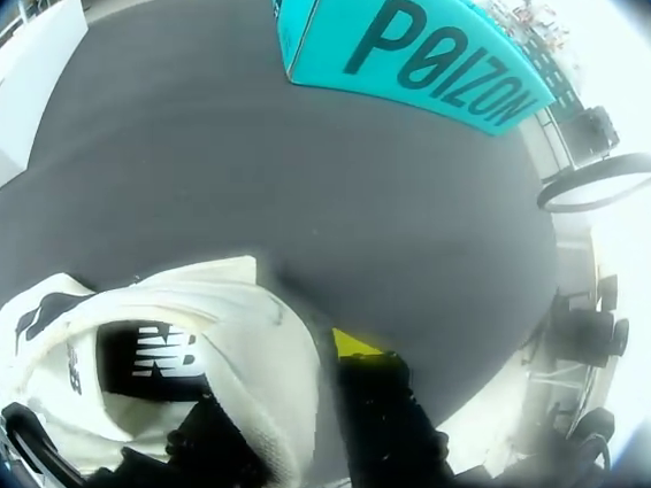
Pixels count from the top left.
please estimate depth for the teal box near column 412, row 43
=> Roughly 0.157 meters
Looking at this photo, what's the depth of the spot at pixel column 261, row 129?
=> Roughly 0.187 meters
How far does the spot at pixel column 339, row 297 lie from the point of view of this shot?
=> Roughly 0.185 meters
Depth to the spot at pixel column 413, row 86, please.
=> Roughly 0.224 meters
I want to know how far the teal box near column 412, row 43 is from the spot at pixel column 475, row 84.
=> Roughly 0.118 meters
